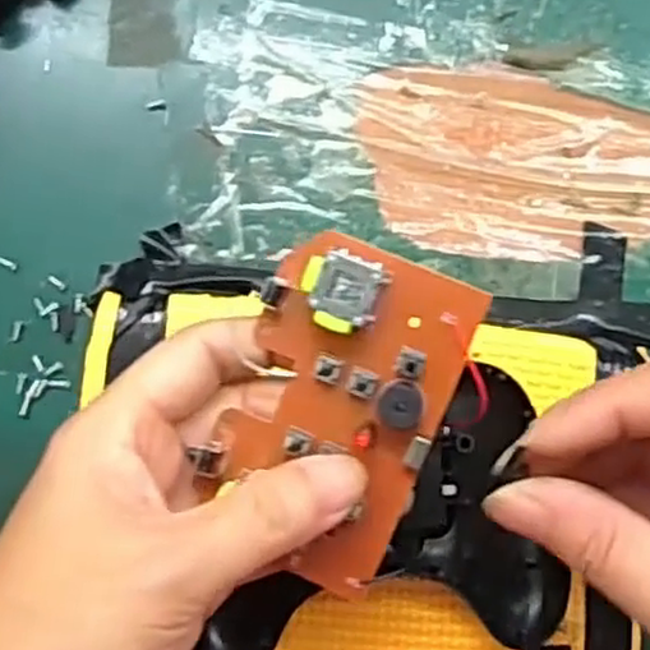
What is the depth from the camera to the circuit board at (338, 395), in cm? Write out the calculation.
Opposite edges: (417, 265), (286, 573)
Physical span parallel to the image plane ≈ 8.9 cm
Span in the image = √((417 − 286)² + (573 − 265)²) = 335 px
Focal length ≈ 890 px
Depth = focal length × physical span ÷ span in the image = 890 × 8.9 ÷ 335 = 23.6 cm
